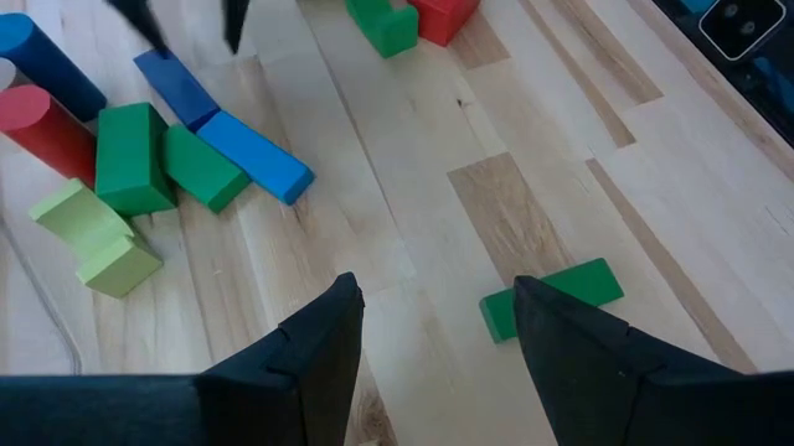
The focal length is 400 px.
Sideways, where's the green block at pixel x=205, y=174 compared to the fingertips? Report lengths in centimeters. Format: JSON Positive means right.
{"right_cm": -12.8}
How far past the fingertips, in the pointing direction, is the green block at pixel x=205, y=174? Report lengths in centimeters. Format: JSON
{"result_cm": 13.9}
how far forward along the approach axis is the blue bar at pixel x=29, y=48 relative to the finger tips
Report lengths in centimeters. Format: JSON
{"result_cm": 14.5}
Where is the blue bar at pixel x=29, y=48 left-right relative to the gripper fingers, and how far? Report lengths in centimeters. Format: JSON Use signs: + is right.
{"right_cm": -21.7}
